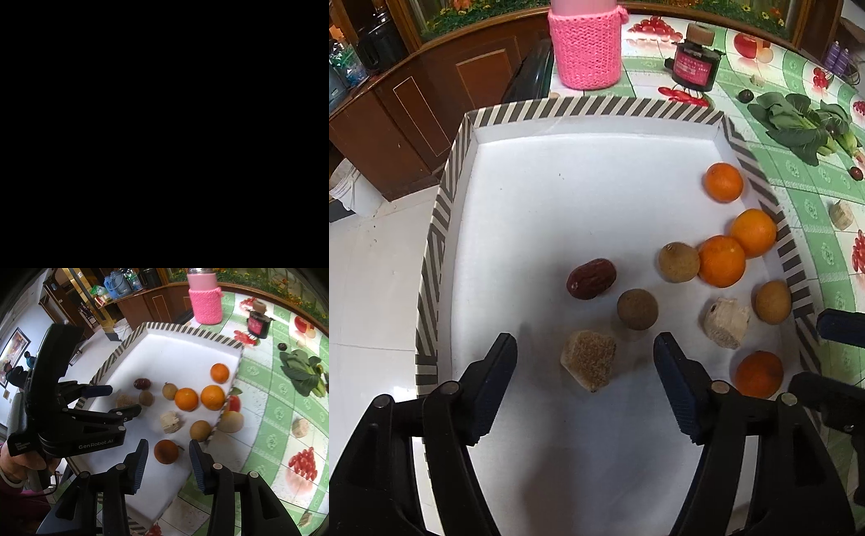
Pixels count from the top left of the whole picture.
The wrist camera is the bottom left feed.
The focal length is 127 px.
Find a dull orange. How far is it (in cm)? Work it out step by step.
Position in the image: (166, 451)
Opposite edges: (155, 444), (177, 459)
Span in the image = sqrt((177 - 155)**2 + (459 - 444)**2) = 27 px
Physical span ~ 3.1 cm
Depth = focal length * physical span / span in the image = 127 * 3.1 / 27 = 14.6 cm
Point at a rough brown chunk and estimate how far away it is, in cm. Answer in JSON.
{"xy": [124, 400], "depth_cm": 18.9}
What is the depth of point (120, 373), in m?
0.24
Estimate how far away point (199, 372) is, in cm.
20.1
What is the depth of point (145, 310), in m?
0.98
